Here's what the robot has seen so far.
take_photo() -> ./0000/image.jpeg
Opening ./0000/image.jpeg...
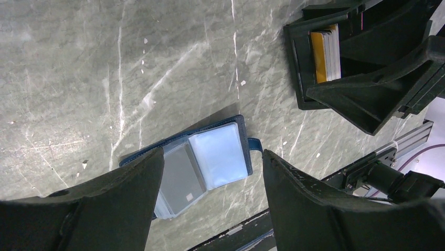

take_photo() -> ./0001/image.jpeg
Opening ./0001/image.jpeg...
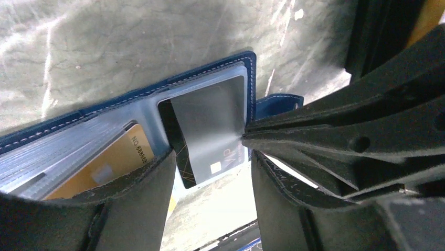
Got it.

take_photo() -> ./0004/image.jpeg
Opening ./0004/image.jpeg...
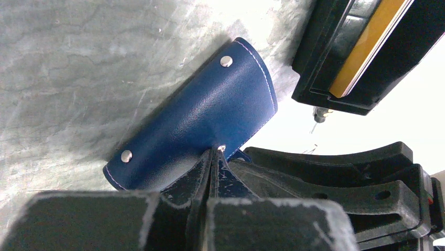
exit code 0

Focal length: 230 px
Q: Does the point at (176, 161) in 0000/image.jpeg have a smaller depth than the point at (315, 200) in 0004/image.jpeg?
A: No.
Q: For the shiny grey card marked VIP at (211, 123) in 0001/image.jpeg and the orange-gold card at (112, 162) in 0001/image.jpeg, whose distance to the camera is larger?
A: The shiny grey card marked VIP.
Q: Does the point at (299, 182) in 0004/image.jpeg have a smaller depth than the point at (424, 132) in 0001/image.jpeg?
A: No.
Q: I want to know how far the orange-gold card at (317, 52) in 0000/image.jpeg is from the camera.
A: Approx. 26.6 centimetres.
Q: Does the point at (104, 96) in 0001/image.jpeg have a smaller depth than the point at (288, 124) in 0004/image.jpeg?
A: Yes.
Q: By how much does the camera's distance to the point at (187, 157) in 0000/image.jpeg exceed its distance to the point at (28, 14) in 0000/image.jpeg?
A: Approx. 10.3 centimetres.
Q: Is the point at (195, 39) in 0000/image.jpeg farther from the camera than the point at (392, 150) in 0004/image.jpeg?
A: Yes.
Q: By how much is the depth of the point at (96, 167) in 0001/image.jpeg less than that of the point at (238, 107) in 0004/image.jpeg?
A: 3.3 centimetres.
